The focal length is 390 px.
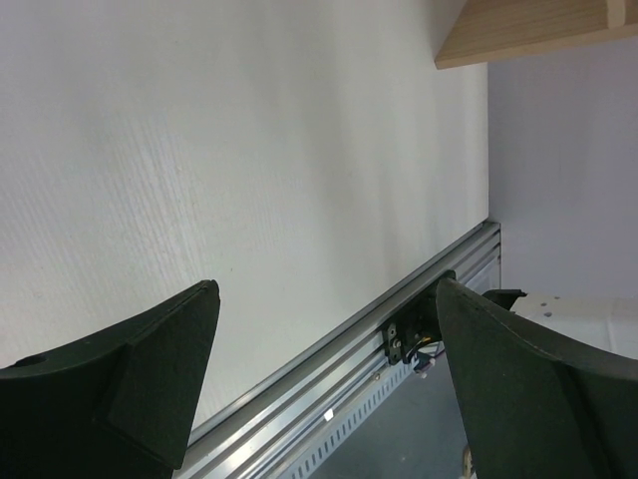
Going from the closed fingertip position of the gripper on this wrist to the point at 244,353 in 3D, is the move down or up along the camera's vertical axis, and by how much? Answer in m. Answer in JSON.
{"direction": "down", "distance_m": 0.090}

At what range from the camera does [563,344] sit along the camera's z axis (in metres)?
0.083

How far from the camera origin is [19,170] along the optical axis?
23.1 centimetres

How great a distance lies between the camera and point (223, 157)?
328mm

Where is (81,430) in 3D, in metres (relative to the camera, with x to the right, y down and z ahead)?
(-0.043, 0.034, 0.069)

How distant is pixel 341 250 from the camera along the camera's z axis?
0.455 meters

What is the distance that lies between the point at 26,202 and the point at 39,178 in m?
0.016

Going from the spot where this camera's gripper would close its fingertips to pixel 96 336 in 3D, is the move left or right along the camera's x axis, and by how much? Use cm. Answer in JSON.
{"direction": "left", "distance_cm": 5.5}

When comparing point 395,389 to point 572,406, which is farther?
point 395,389

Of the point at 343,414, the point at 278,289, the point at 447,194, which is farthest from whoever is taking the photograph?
the point at 447,194

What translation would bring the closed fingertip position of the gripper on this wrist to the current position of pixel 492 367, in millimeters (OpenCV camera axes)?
(41, 12, -53)

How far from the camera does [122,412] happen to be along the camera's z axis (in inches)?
3.22

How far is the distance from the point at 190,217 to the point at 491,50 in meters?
0.431

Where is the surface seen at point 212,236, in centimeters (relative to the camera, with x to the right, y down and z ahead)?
(-9.4, -0.4, 33.1)

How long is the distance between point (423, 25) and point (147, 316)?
53.5cm

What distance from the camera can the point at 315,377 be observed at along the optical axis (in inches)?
17.87

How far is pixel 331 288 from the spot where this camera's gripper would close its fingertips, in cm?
30.6

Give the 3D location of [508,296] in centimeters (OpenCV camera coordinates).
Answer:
(24.3, 7.4, 50.8)

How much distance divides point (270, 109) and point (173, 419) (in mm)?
300

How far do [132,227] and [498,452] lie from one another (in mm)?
269

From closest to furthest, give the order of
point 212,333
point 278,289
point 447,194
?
point 212,333 → point 278,289 → point 447,194

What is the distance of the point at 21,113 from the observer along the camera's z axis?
0.228 m

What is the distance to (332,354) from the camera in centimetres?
47.1

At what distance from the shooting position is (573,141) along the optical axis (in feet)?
2.136

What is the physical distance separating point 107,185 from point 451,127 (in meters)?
0.501
